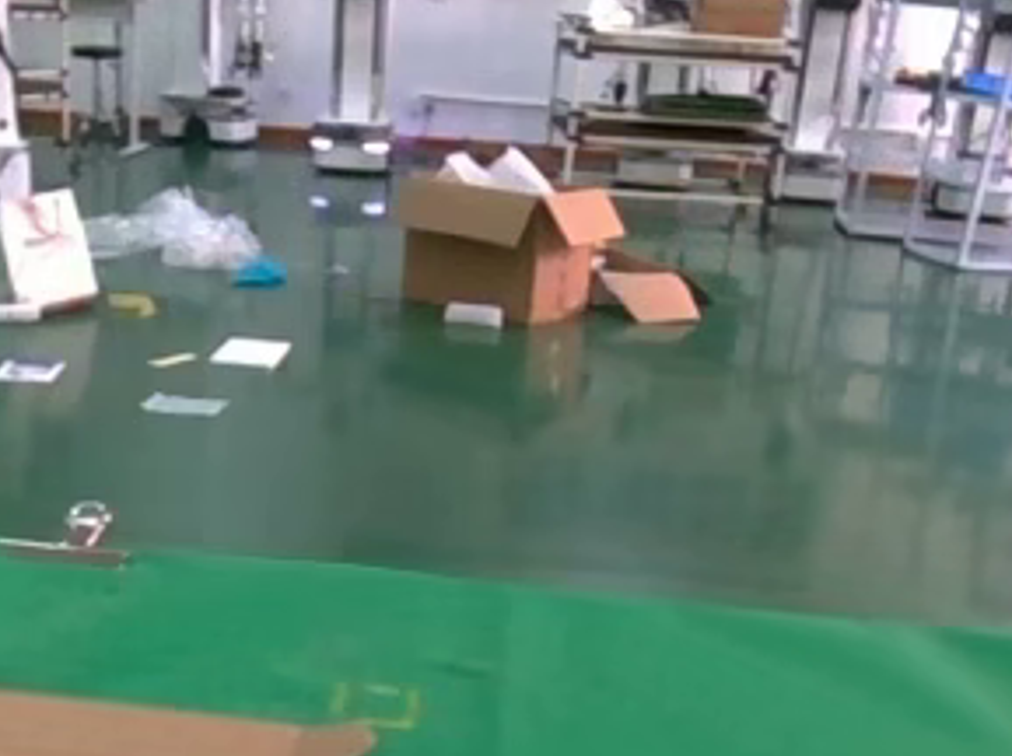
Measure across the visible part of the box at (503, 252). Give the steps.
True size ≈ 54.2 cm
Opposite edges: (408, 246), (590, 259)
Size in the image = √((590 − 408)² + (259 − 246)²) = 182 px
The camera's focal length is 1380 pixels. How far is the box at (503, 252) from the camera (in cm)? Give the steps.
Distance from the camera = focal length × true size / size in the image = 1380 × 54.2 / 182 = 411.0 cm
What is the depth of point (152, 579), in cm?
73.4
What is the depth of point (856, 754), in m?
0.607
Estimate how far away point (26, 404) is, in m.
3.284
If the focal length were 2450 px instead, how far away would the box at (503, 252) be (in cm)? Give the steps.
Distance from the camera = focal length × true size / size in the image = 2450 × 54.2 / 182 = 729.6 cm
